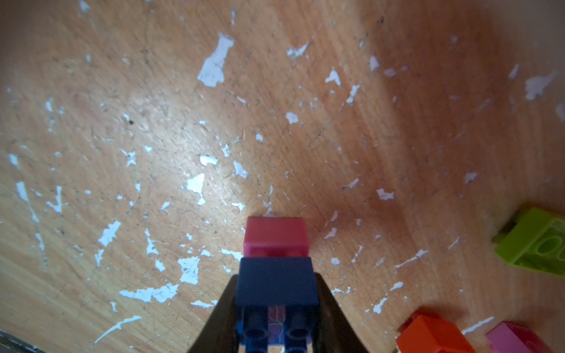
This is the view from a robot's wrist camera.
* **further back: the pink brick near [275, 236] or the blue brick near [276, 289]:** the pink brick
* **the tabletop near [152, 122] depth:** 8.8 centimeters
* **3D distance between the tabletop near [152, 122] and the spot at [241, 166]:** 4.3 centimeters
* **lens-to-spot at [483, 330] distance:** 16.0 centimeters
